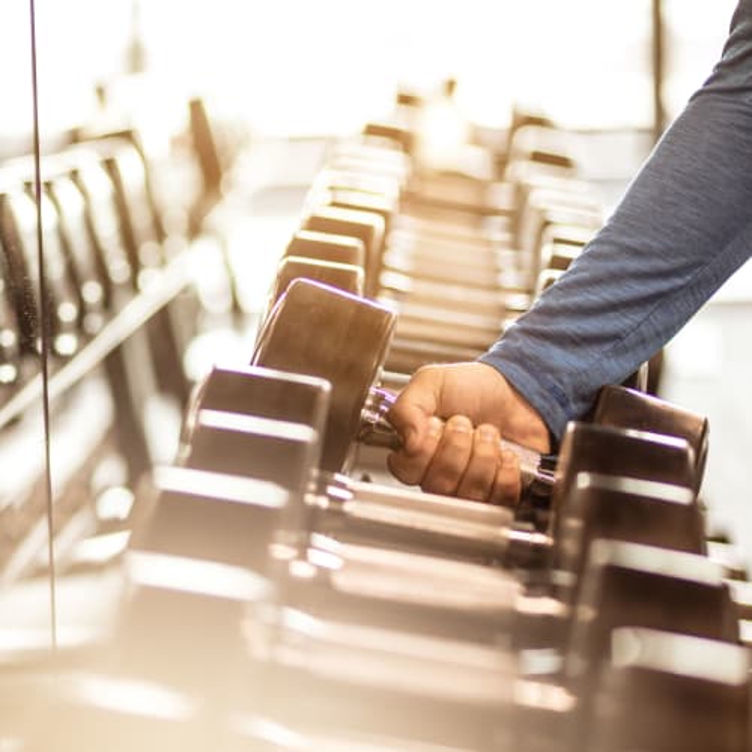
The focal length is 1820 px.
[INFO] true length of the dumbbell handle located at [393, 441]: 14 cm
[INFO] depth to the dumbbell handle located at [393, 441]: 133 cm
